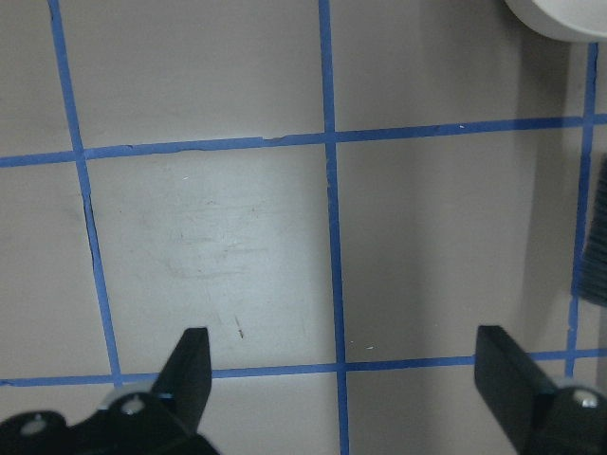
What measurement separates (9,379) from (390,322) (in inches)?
16.05

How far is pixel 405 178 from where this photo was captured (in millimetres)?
421

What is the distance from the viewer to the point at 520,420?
11.2 cm

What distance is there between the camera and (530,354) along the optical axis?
1.507ft

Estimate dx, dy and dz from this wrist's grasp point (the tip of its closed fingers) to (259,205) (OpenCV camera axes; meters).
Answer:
(-0.061, -0.059, 0.268)

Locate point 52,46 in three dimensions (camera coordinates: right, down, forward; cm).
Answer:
(-23.3, -16.1, 39.7)

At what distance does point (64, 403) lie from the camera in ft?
1.557

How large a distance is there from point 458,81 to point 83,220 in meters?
0.377

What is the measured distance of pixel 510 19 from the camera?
15.37 inches

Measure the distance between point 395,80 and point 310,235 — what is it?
164 mm

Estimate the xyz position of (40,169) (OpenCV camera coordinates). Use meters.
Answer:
(-0.258, -0.054, 0.421)

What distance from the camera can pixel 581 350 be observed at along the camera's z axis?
0.458m

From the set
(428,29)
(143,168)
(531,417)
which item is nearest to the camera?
(531,417)

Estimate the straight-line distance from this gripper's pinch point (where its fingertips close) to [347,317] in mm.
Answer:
298

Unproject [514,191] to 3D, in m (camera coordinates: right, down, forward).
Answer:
(0.194, -0.033, 0.423)

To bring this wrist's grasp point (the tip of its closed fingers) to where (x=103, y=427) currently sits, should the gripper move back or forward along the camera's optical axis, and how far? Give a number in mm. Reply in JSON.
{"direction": "back", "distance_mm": 66}

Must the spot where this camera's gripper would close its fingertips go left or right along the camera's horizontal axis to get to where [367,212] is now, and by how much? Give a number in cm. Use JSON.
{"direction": "right", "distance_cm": 4.3}

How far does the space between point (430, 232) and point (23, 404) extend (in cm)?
46.7

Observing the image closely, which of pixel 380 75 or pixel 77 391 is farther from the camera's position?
pixel 77 391

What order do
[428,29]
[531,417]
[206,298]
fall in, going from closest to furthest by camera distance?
[531,417] < [428,29] < [206,298]

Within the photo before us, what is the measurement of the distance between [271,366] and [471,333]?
8.25 inches

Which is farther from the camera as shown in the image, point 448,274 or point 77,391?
point 77,391

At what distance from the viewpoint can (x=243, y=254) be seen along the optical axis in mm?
438

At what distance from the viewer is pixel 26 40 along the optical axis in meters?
0.396

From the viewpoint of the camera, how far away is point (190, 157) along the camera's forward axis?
1.370ft

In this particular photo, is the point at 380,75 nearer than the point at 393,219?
Yes

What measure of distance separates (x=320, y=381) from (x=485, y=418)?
0.600 feet
